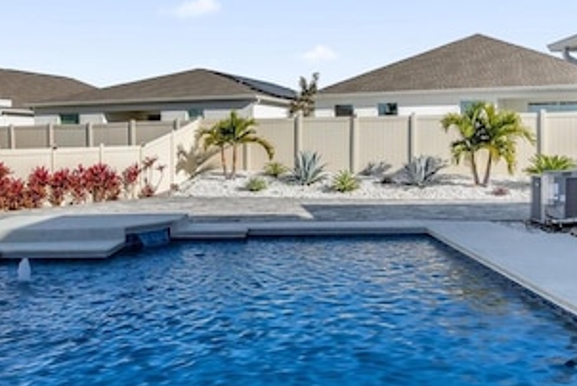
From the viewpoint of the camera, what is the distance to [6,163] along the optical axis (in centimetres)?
1576

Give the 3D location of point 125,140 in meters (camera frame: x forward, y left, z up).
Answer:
(22.13, 5.57, 1.83)

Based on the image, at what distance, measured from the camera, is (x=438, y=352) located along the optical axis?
19.0 ft

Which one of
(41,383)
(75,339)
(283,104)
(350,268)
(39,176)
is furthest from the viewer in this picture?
(283,104)

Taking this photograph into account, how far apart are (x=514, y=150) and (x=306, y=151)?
21.3 feet

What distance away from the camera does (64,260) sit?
10.5m

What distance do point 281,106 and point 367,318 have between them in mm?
24288

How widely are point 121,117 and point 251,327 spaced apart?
2403cm

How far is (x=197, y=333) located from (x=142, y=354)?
72 centimetres

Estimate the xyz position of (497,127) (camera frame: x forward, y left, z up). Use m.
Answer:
(18.68, -6.07, 1.94)

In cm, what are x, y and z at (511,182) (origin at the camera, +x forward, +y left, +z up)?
(2010, -688, 36)

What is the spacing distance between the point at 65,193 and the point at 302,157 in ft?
23.6

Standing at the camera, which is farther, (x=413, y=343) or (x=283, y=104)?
(x=283, y=104)

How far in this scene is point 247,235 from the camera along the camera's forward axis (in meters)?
12.3

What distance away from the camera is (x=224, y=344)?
6.19 m

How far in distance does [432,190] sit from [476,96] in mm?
7239

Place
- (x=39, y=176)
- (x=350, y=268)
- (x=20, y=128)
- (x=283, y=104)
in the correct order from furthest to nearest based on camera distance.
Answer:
(x=283, y=104) > (x=20, y=128) > (x=39, y=176) > (x=350, y=268)

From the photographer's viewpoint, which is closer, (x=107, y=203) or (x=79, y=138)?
(x=107, y=203)

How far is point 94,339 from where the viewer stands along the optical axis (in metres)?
6.50

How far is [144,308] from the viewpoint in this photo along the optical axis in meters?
7.58

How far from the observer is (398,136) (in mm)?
20774

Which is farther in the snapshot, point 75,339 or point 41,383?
point 75,339

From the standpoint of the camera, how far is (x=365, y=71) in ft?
97.4
